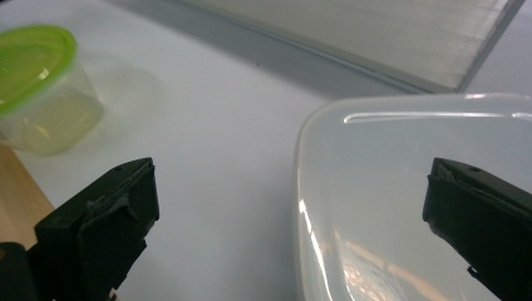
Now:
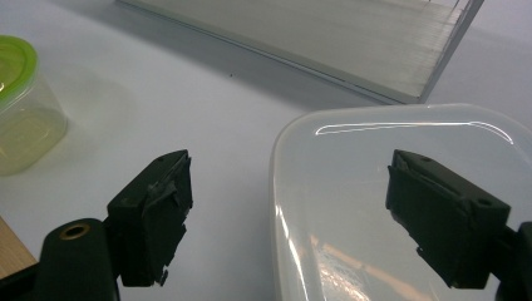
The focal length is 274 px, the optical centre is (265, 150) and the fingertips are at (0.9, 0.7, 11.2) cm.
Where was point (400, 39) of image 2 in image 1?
[438, 27]
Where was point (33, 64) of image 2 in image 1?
[72, 52]
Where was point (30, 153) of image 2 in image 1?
[69, 136]
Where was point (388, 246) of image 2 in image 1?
[415, 245]
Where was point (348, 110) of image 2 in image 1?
[377, 101]
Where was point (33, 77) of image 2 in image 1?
[72, 64]
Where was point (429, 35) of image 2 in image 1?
[471, 23]
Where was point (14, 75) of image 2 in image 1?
[55, 62]
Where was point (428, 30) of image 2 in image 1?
[470, 17]
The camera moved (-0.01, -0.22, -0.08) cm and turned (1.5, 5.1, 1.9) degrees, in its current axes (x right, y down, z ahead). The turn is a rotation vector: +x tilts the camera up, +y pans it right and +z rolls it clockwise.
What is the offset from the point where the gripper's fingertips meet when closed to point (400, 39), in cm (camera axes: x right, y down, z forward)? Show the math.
Same point in image 1: (438, 27)
Lens distortion: small
Corrected for the turn = (438, 27) rotated by (-1.5, -5.1, -1.9) degrees = (400, 36)
Shift in y = 36 - 39 = -3 px, too small to triangulate
Depth by eye ~ 25.4 cm
Right of the camera ~ 12.7 cm
Down from the camera ~ -10.4 cm
From the fingertips = (right, down, depth) - fingertips = (12.7, -10.4, 25.4) - (0.9, 0.7, 11.2) = (11.8, -11.1, 14.2) cm
Is that point where the fingertips would close? no
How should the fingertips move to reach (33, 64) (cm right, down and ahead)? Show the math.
Same point in image 1: (72, 52)
Lens distortion: small
Corrected for the turn = (72, 52) rotated by (-1.5, -5.1, -1.9) degrees = (32, 61)
Shift in y = 61 - 64 = -3 px, too small to triangulate
Depth by eye ~ 18.2 cm
Right of the camera ~ -15.6 cm
Down from the camera ~ -5.8 cm
From the fingertips = (right, down, depth) - fingertips = (-15.6, -5.8, 18.2) - (0.9, 0.7, 11.2) = (-16.5, -6.5, 7.0) cm
Is that point where the fingertips would close? no
